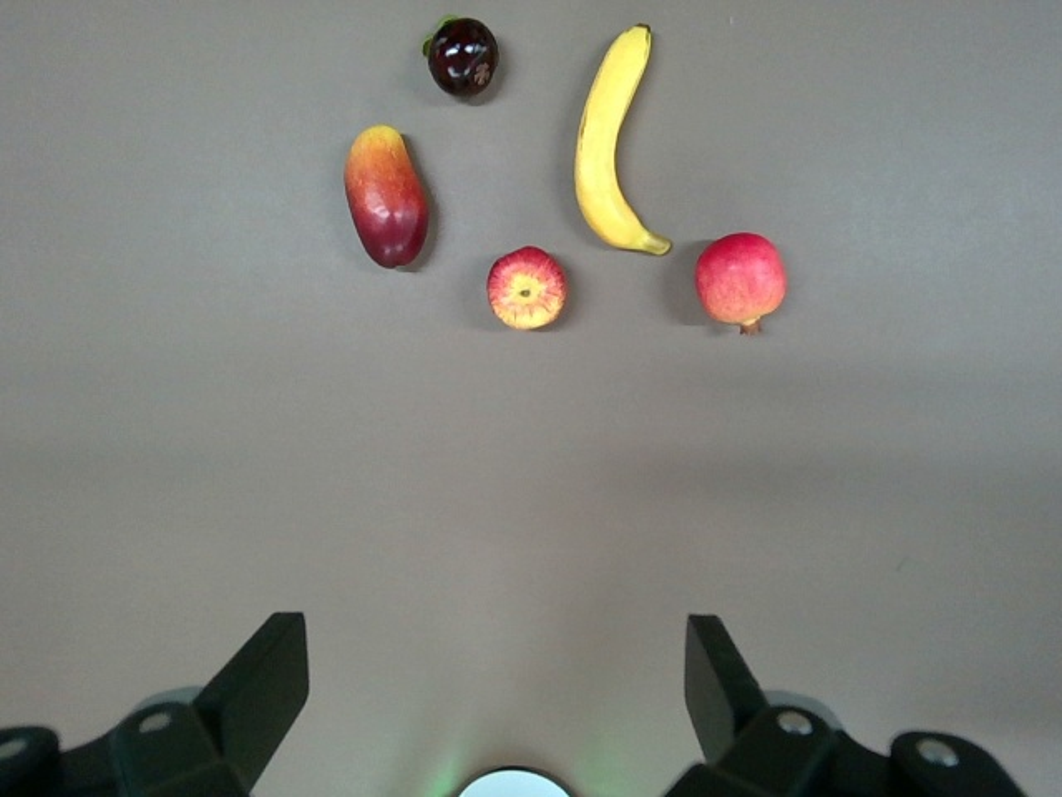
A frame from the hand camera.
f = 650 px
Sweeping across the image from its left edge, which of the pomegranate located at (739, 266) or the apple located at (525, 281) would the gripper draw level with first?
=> the apple
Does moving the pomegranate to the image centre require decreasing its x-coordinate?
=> yes
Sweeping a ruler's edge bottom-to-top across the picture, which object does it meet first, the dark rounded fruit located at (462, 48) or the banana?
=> the banana
